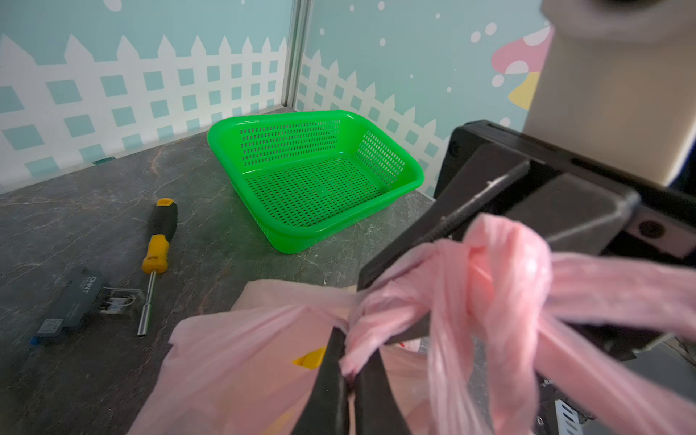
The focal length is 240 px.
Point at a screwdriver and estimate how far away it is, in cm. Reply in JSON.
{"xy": [163, 218], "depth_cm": 34.2}
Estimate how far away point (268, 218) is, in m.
0.315
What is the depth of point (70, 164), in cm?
39.8
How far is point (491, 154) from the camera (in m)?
0.102
